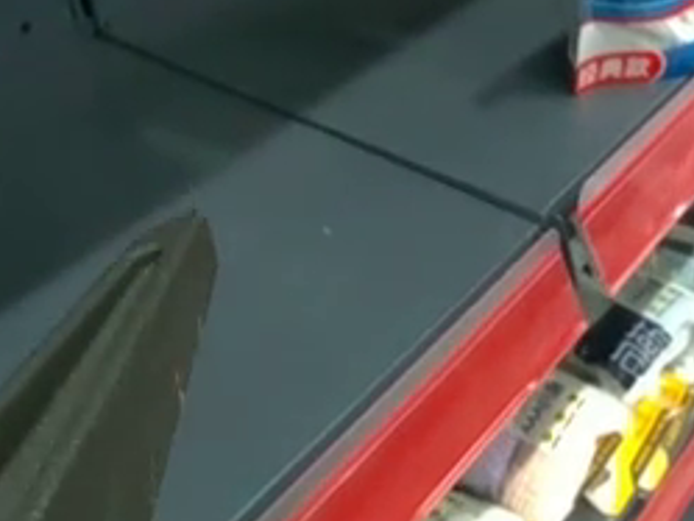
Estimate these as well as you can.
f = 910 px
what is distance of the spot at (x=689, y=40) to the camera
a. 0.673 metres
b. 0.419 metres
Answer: b. 0.419 metres
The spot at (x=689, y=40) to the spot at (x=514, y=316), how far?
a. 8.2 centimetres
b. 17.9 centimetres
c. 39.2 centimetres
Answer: b. 17.9 centimetres
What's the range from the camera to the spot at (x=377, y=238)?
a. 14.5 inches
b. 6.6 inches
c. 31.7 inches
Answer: a. 14.5 inches
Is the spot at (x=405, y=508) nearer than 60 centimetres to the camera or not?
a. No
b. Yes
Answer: b. Yes
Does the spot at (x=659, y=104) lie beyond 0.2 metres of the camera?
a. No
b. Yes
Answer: b. Yes
